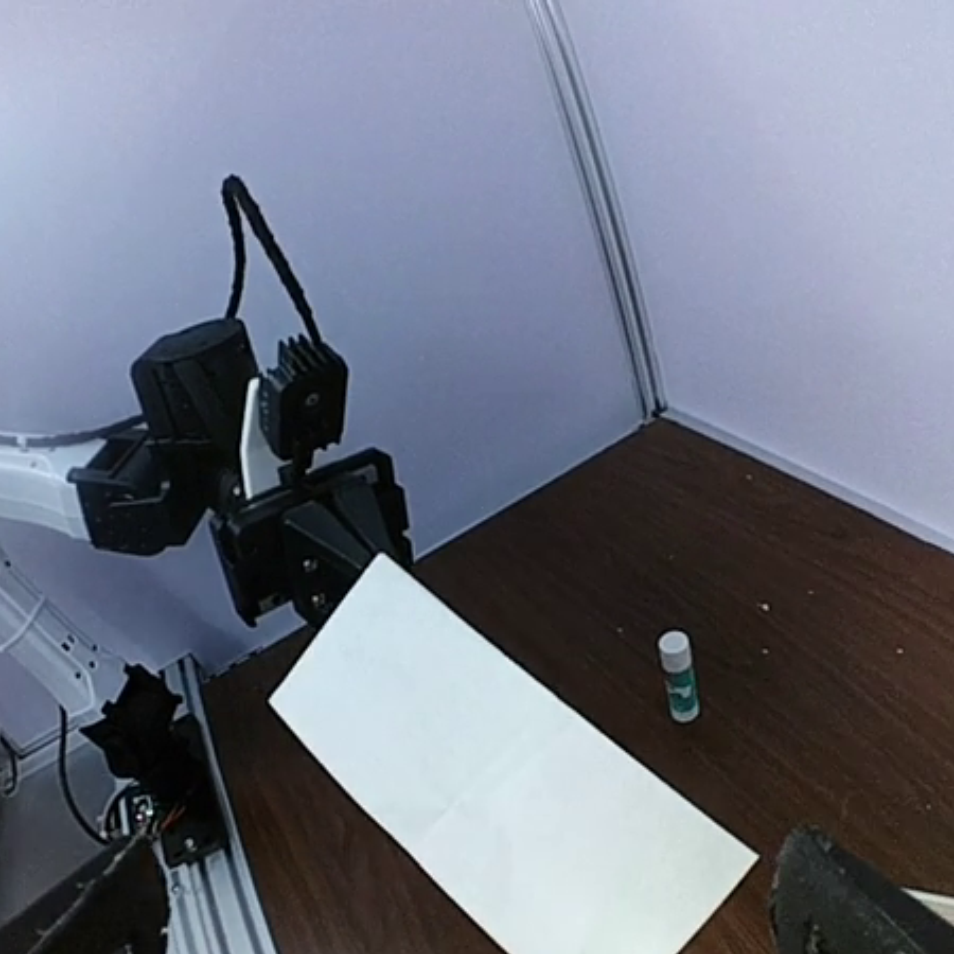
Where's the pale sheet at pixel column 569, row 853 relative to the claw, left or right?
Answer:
right
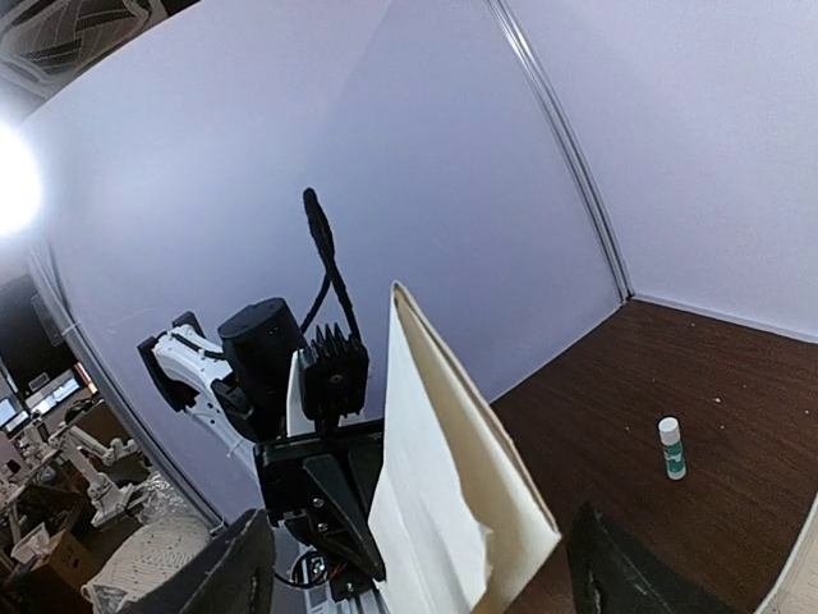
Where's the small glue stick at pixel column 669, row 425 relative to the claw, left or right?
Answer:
right
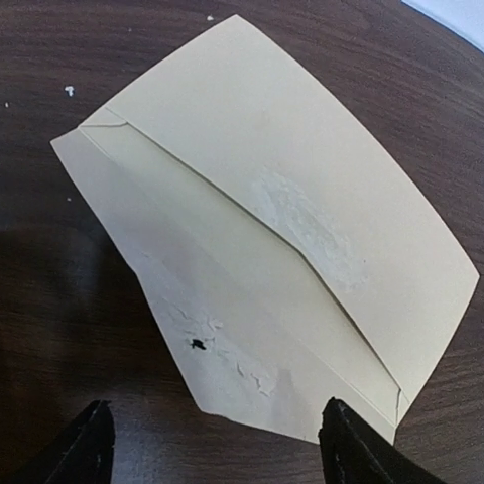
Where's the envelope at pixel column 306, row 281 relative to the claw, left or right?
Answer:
right
